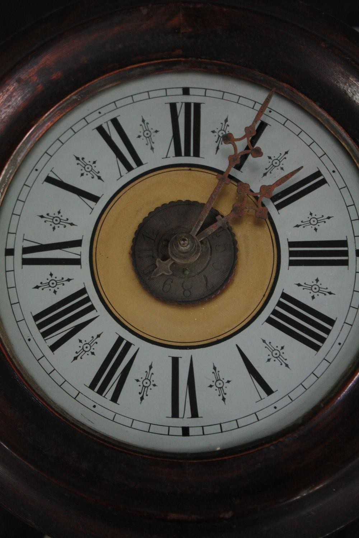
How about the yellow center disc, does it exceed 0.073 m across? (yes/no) yes
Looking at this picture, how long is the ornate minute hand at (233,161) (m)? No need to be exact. around 0.10 m
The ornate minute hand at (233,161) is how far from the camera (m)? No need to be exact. around 0.54 m
